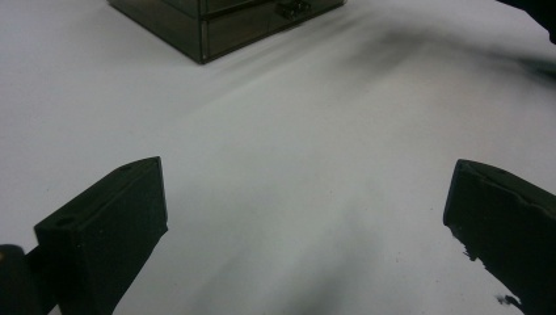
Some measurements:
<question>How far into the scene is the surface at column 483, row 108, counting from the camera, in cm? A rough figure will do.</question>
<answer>around 25 centimeters</answer>
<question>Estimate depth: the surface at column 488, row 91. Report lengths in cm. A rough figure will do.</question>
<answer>around 27 centimeters</answer>
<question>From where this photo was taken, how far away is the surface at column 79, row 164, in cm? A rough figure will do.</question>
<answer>around 15 centimeters</answer>
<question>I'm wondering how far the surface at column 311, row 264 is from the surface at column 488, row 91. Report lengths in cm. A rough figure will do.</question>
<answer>around 26 centimeters</answer>
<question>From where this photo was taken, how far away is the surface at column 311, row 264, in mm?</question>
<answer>around 134 millimeters</answer>
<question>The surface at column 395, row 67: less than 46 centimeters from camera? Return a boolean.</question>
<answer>true</answer>
